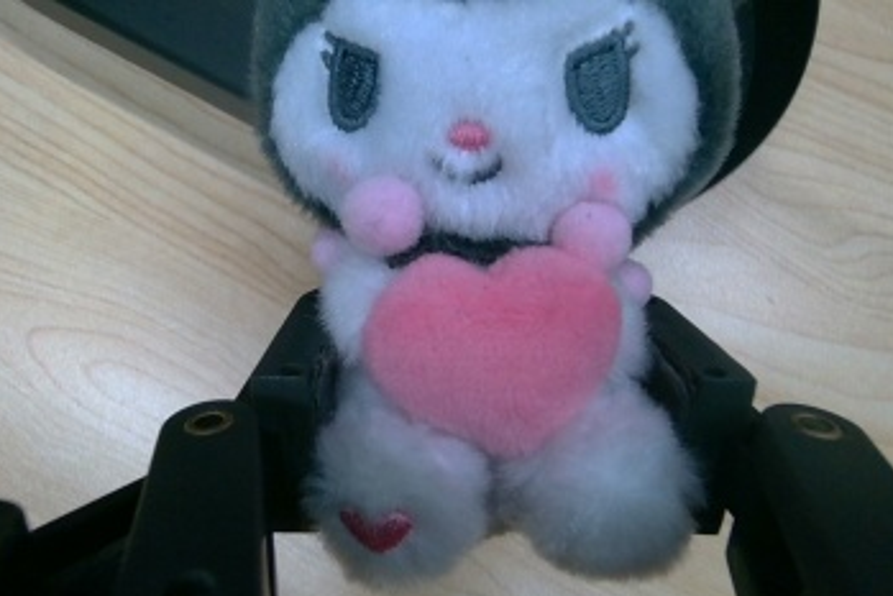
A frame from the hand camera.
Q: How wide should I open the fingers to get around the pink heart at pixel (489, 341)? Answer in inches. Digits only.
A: 0.9
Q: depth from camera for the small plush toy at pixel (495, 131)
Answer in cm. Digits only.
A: 5.9
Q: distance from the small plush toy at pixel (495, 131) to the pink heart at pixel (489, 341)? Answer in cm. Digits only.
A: 2.2
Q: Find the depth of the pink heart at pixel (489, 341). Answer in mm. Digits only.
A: 56
